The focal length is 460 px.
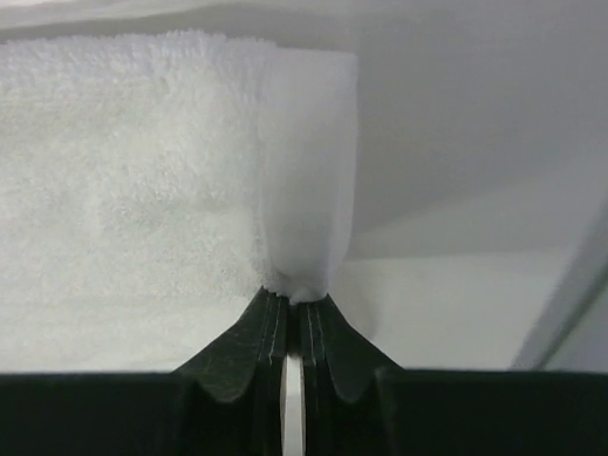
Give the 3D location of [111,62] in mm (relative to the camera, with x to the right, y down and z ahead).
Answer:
(-43, -37, 102)

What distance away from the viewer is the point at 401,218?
151 mm

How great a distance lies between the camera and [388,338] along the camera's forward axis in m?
0.22

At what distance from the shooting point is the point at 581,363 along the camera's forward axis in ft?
0.82

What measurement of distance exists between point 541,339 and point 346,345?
0.18 meters

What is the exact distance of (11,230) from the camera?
0.14 metres

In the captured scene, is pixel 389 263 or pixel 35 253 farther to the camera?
pixel 389 263

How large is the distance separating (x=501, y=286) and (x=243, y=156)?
0.12m

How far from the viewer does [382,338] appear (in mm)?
219

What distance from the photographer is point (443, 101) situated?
0.377ft

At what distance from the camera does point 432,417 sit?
30mm

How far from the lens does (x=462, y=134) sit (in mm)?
123

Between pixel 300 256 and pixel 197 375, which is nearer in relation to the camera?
pixel 197 375

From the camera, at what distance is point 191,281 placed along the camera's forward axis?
155 millimetres

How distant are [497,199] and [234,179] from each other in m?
0.08

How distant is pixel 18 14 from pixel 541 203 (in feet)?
0.49

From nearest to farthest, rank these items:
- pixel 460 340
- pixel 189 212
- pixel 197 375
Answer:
pixel 197 375, pixel 189 212, pixel 460 340

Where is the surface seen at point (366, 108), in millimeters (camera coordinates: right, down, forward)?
(16, -30, 116)

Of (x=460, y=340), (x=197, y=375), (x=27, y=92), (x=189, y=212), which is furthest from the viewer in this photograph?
(x=460, y=340)

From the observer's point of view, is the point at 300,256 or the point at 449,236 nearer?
the point at 300,256

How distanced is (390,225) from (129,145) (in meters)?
0.08

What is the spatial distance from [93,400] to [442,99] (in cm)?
10.6

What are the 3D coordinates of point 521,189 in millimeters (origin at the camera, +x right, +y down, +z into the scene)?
(66, -12, 141)
